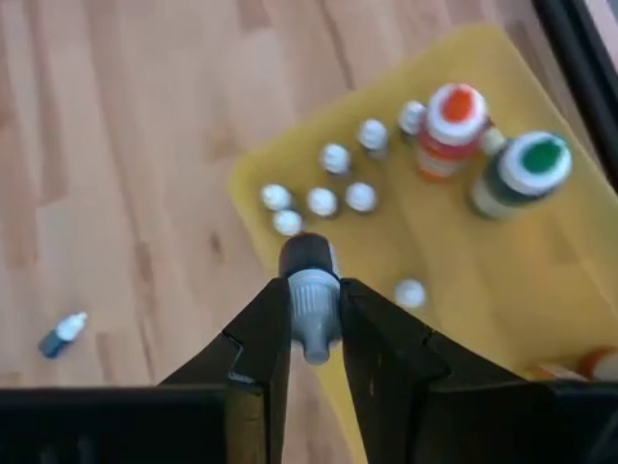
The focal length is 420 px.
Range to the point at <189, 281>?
approx. 33.9 cm

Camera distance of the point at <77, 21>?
approx. 39.1 cm

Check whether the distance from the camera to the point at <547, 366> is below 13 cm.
nope

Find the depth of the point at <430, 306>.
approx. 30.0 cm

